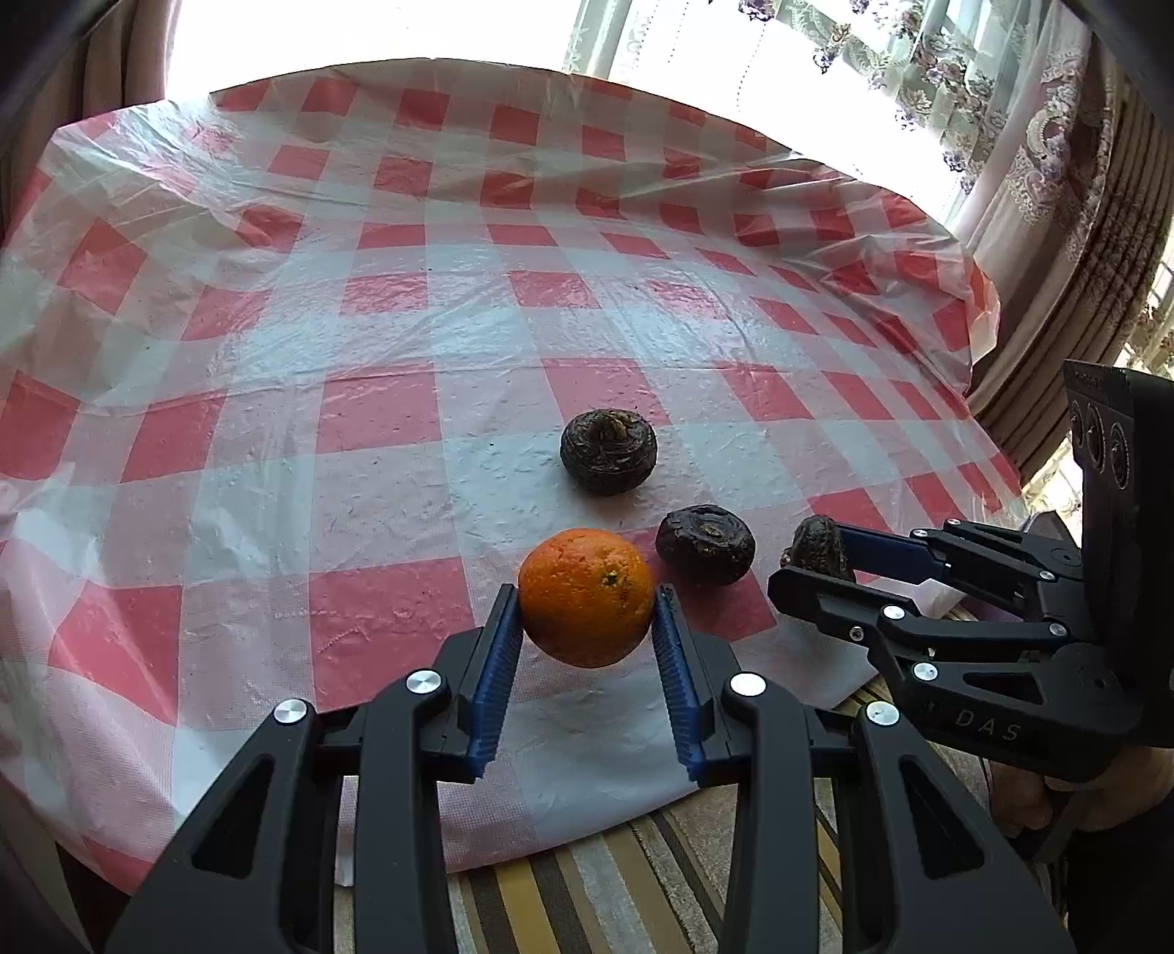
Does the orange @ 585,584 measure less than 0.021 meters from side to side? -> no
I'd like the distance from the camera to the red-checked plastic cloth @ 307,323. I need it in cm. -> About 21.6 centimeters from the camera.
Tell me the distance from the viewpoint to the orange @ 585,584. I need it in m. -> Estimated at 0.107 meters.
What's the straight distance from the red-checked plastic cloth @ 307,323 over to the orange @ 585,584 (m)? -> Around 0.231 meters, point to point.
